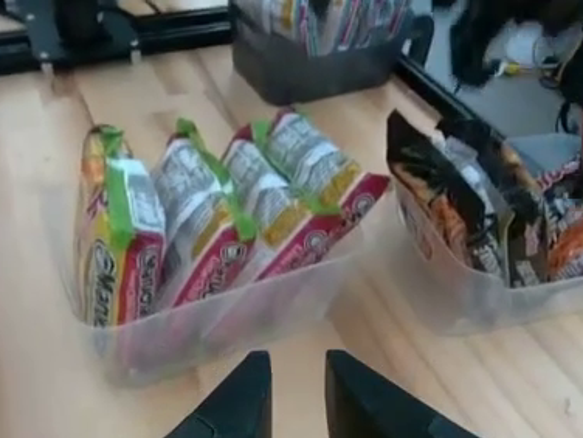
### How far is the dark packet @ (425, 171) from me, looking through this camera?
34.5 cm

